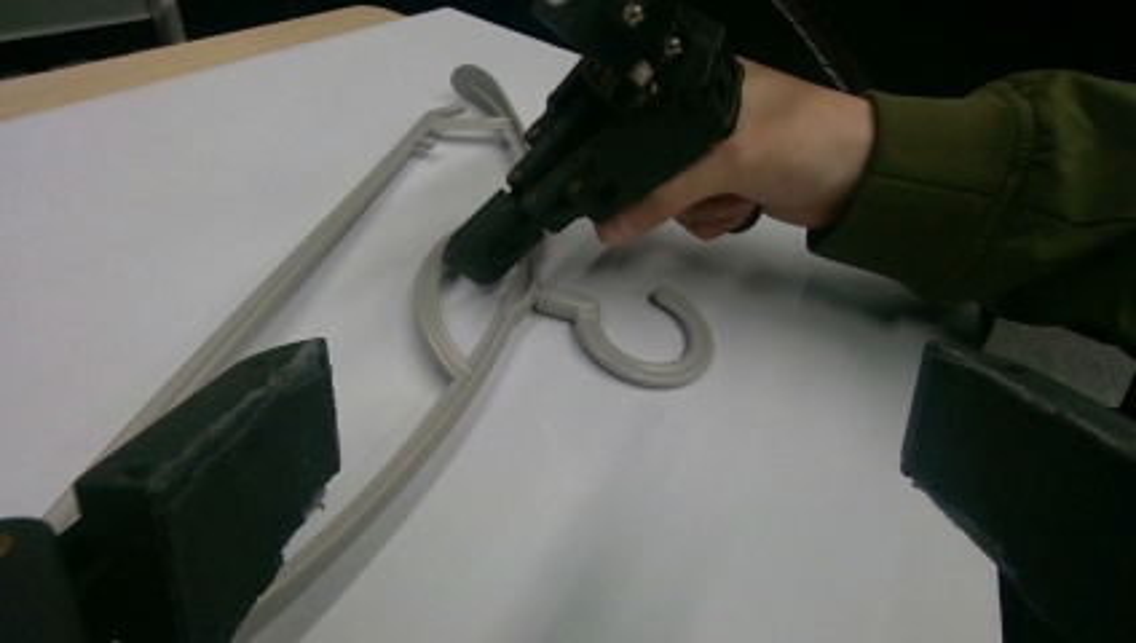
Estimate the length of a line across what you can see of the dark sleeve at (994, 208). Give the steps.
Physical size ~ 10.1 cm
Edges: (971, 299), (1031, 73)
Apparent size = sqrt((1031 - 971)**2 + (299 - 73)**2) = 234 px
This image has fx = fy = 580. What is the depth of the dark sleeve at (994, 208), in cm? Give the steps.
Depth = focal length * physical size / apparent size = 580 * 10.1 / 234 = 25.0 cm
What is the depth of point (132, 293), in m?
0.24
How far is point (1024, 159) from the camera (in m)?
0.24
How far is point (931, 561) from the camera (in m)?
0.21
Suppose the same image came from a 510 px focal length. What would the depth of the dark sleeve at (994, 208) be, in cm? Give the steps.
Depth = focal length * physical size / apparent size = 510 * 10.1 / 234 = 22.0 cm
